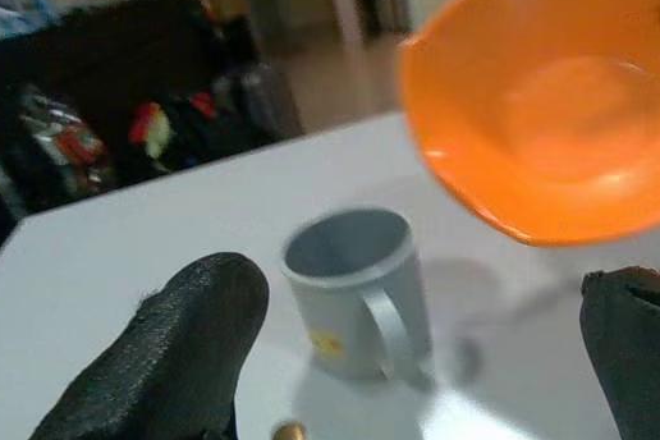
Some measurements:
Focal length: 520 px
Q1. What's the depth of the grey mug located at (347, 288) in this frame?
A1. Roughly 0.269 meters.

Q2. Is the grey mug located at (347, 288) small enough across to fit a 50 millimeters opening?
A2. no

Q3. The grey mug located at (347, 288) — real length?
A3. It comes to about 0.105 meters.

